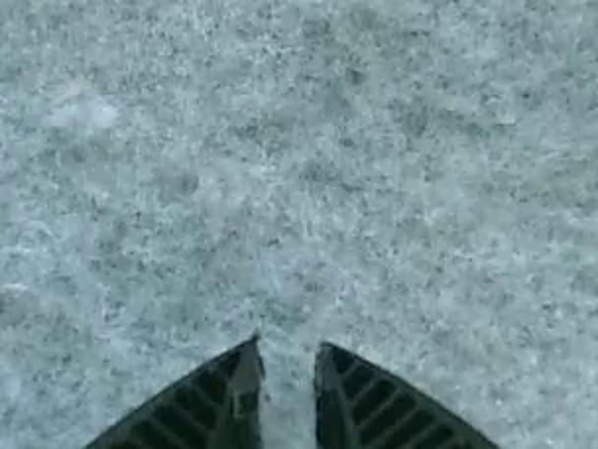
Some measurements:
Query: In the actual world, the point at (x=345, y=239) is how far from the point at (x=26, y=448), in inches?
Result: Around 2.3 inches.
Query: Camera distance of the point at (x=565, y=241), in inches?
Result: Around 5.2 inches.
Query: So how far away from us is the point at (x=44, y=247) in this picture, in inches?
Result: Around 5.5 inches.
